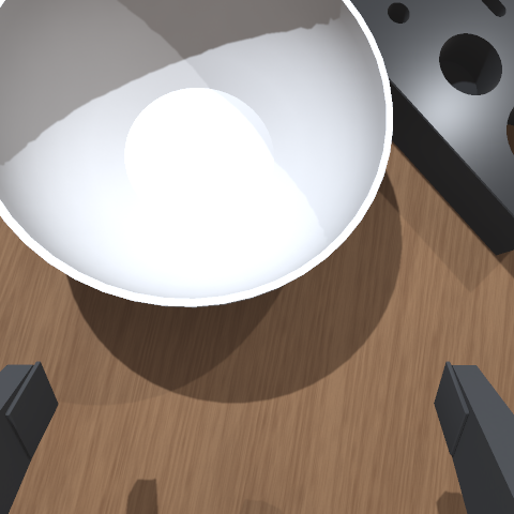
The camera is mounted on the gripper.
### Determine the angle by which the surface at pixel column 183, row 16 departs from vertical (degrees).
41

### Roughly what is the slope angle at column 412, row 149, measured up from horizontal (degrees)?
90

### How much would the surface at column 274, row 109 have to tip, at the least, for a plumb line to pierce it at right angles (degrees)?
31

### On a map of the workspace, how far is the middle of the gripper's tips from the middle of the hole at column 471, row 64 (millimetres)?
160

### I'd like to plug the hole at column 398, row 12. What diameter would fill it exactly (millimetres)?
10

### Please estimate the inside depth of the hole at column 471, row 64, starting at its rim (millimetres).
21

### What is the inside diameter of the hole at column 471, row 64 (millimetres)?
29

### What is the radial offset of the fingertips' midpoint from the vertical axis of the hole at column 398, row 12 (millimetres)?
162

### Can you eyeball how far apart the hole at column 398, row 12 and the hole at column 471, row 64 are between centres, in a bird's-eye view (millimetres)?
38

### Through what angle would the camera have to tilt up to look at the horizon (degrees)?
80

